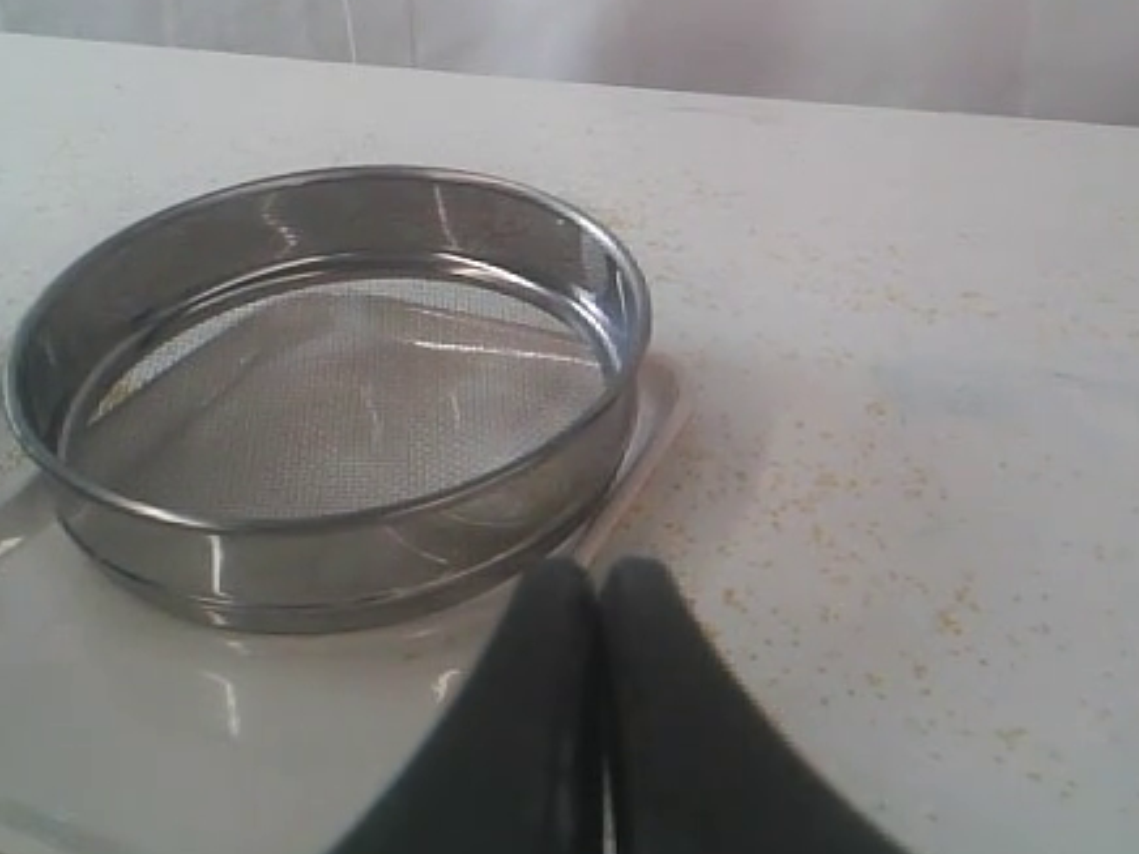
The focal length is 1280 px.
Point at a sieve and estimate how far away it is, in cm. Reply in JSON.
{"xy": [322, 398], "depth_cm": 47.8}
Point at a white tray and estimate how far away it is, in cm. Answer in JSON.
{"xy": [165, 763], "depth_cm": 33.4}
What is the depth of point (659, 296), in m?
0.54
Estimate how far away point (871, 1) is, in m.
0.72
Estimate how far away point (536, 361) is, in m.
0.49
